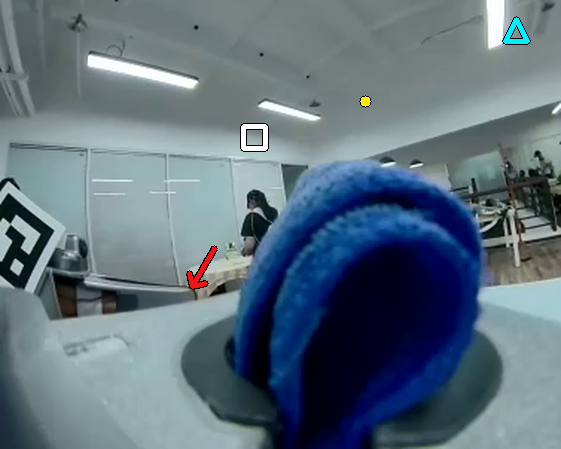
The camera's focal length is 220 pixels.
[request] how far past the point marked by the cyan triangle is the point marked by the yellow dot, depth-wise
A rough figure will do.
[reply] Roughly 2.5 m.
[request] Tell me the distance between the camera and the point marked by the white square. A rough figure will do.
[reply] It's roughly 4.1 m from the lens.
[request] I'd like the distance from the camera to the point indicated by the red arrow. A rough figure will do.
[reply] Estimated at 2.7 m.
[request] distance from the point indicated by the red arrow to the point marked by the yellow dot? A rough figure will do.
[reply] 4.3 m or so.
